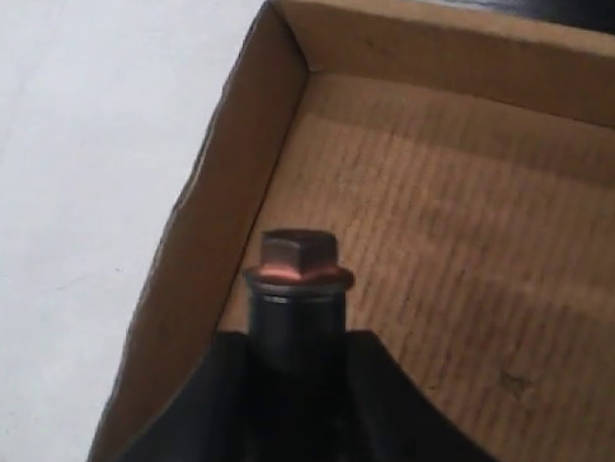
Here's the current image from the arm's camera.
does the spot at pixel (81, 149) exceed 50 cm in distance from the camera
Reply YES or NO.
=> NO.
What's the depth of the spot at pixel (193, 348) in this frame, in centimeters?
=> ~20 cm.
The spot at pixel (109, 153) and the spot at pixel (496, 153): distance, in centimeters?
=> ~14 cm.
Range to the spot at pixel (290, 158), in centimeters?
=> ~21 cm.
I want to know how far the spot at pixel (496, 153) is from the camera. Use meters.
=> ~0.19 m.
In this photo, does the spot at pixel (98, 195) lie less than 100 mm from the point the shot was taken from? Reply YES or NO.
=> NO.
